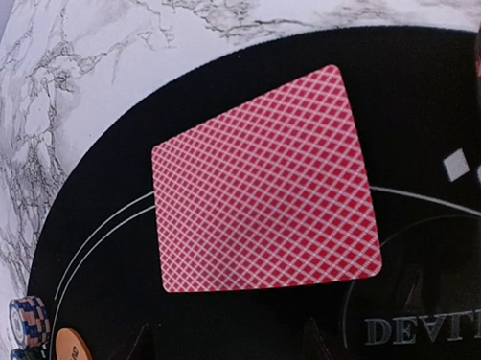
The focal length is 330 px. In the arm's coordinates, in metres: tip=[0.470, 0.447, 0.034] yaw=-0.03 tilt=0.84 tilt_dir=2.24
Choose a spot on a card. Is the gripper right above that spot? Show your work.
Card: at (264, 201)
Where the gripper would land: (257, 326)
Gap right in the picture ≈ 0.008 m
Gap up in the picture ≈ 0.043 m
Picture right, in the arm's axes = (cos(yaw), sin(yaw)) = (cos(-0.03), sin(-0.03)) = (1.000, -0.030)
Picture up, in the arm's axes = (-sin(yaw), cos(yaw)) = (0.030, 1.000)
Move = gap right · picture right + gap up · picture up = 0.008 · (1.000, -0.030) + 0.043 · (0.030, 1.000) = (0.009, 0.043) m
New position = tip + move = (0.470, 0.447) + (0.009, 0.043) = (0.479, 0.490) m
Length of the move = √(0.009² + 0.043²) = 0.044 m
Lined up (within 0.02 m)? 0.044 ≥ 0.02, so no
